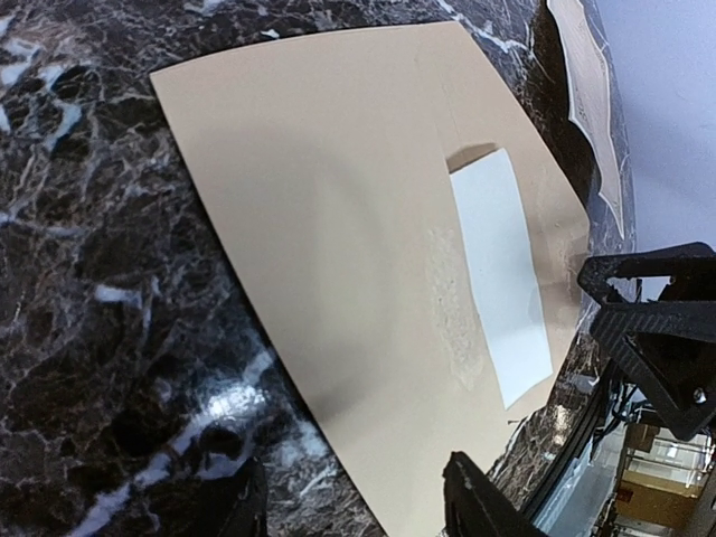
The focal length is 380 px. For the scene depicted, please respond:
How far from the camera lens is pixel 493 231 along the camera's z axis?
0.162 m

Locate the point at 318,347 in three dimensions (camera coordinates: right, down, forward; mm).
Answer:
(-9, 22, 110)

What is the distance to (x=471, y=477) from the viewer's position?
7.6 centimetres

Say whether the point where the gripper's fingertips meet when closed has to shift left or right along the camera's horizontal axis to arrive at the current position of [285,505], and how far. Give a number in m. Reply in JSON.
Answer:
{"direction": "left", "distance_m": 0.022}

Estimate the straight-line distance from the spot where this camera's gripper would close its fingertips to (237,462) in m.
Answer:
0.033

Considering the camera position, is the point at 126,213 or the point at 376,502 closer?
the point at 126,213

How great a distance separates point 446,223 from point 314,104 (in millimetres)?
68

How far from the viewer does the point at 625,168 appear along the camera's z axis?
0.434 meters

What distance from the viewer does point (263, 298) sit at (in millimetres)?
98

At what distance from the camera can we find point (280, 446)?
104 millimetres

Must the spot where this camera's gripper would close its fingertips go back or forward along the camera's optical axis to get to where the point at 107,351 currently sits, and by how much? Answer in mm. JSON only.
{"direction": "back", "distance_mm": 19}

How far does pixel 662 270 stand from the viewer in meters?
0.142

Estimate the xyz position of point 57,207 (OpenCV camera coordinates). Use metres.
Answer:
(-0.062, -0.013, 0.065)

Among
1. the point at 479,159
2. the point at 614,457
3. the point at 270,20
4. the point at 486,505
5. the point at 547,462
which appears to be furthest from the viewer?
the point at 614,457

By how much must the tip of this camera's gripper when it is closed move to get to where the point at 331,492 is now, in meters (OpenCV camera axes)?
(-0.008, 0.023, 0.026)

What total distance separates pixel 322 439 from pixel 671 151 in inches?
26.57

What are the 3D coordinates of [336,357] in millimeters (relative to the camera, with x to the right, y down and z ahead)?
(-4, 26, 114)

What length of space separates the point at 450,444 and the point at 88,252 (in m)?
0.157

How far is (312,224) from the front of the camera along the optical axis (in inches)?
4.19

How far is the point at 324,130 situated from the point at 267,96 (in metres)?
0.020

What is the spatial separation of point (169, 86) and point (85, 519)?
4.33 inches

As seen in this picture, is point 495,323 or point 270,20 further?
point 495,323

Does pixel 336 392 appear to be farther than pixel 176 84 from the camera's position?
Yes

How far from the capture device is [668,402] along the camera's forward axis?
0.379 ft

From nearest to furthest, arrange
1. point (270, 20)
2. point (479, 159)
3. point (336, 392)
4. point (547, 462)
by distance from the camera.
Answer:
point (270, 20) → point (336, 392) → point (479, 159) → point (547, 462)

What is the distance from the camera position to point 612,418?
16.30 inches

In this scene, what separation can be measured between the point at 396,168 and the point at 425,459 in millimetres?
117
